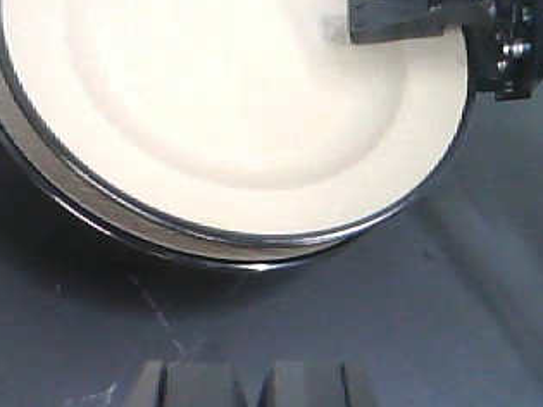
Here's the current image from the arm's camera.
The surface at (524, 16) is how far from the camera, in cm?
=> roughly 37.8 cm
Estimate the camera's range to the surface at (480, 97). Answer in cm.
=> roughly 54.8 cm
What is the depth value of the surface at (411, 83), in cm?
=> roughly 41.0 cm
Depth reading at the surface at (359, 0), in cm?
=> roughly 40.4 cm
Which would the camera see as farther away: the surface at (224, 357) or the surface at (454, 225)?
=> the surface at (454, 225)
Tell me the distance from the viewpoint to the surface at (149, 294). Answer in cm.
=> roughly 39.5 cm
